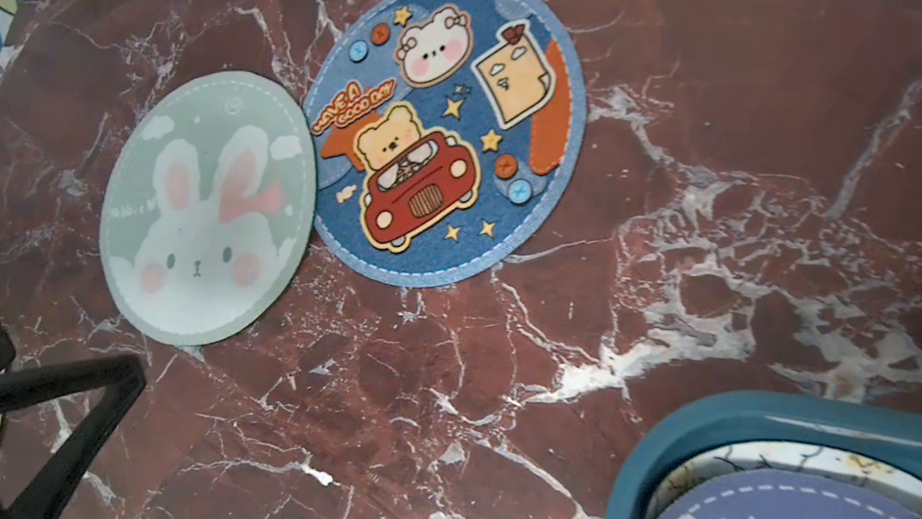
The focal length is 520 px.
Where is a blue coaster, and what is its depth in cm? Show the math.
Location: (448, 92)
Edge pixels: (314, 141), (585, 115)
Span in pixels = √((585 - 314)² + (141 - 115)²) = 272 px
True span ≈ 17.0 cm
Depth = focal length · true span / span in pixels = 520 · 17.0 / 272 = 32.5 cm
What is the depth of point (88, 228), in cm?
38.3
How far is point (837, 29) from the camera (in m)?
0.26
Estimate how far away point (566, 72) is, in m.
0.29
